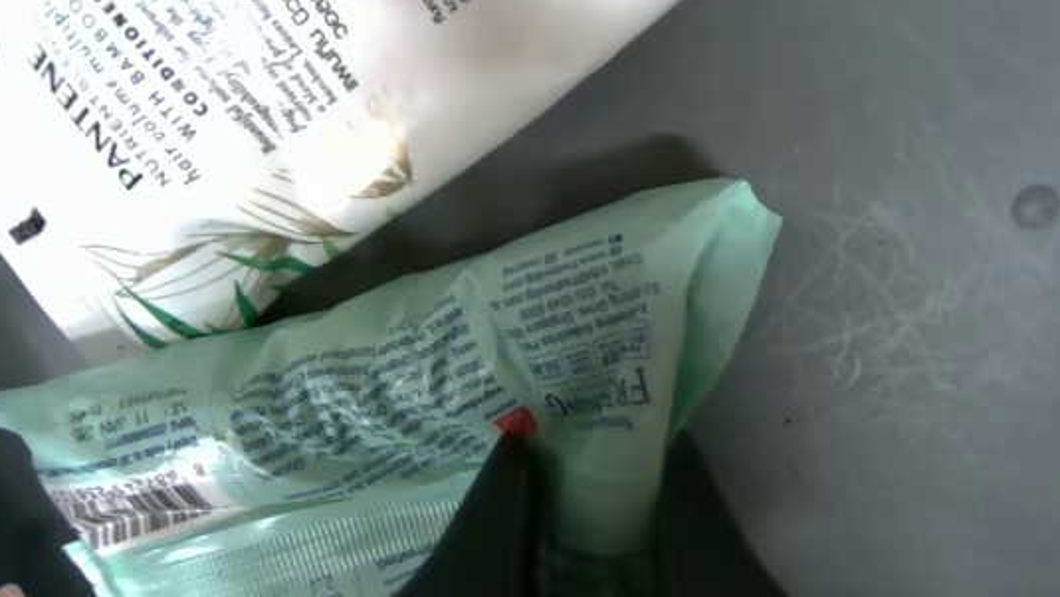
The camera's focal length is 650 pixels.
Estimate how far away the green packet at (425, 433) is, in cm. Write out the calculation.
True size ≈ 11.0 cm
Edge pixels: (80, 534), (733, 344)
Apparent size = √((733 − 80)² + (534 − 344)²) = 680 px
Depth = focal length × true size ÷ apparent size = 650 × 11.0 ÷ 680 = 10.5 cm
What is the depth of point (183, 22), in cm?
8.1
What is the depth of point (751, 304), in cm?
9.7
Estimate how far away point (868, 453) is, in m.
0.108
